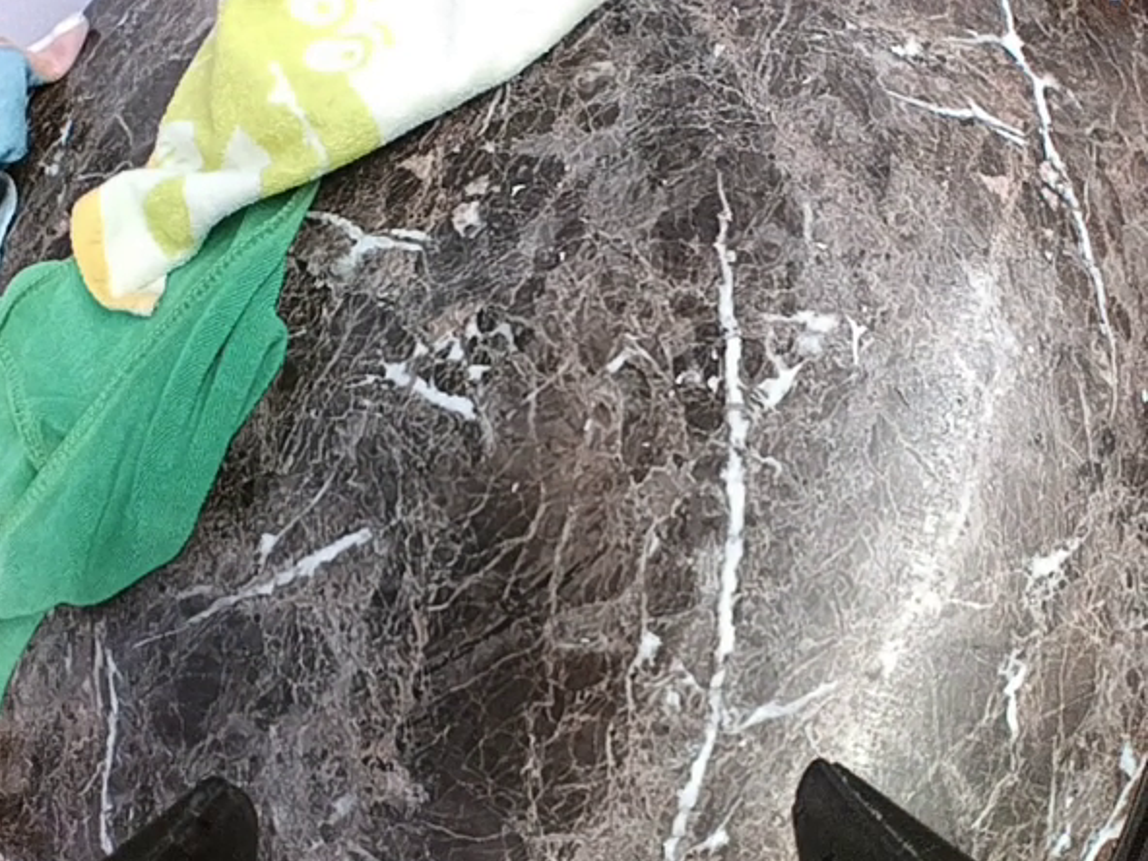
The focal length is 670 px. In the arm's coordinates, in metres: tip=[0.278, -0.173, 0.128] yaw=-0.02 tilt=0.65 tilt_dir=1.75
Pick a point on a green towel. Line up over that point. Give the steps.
Green towel: pixel (68, 452)
Spot straight below the gripper: (578, 709)
Error right in the image ≈ -0.172 m
Error up in the image ≈ 0.083 m
Image right, in the arm's axes = (cos(yaw), sin(yaw)) = (cos(-0.02), sin(-0.02)) = (1.000, -0.020)
Image up, in the arm's axes = (-sin(yaw), cos(yaw)) = (0.020, 1.000)
Move = error right × image right + error up × image up = -0.172 × (1.000, -0.020) + 0.083 × (0.020, 1.000) = (-0.170, 0.086) m
Goal = tip + move = (0.278, -0.173) + (-0.170, 0.086) = (0.108, -0.087) m
Distance to move = √((-0.170)² + 0.086²) = 0.191 m
Lined up before the move (within 0.02 m)? 0.191 ≥ 0.02, so no
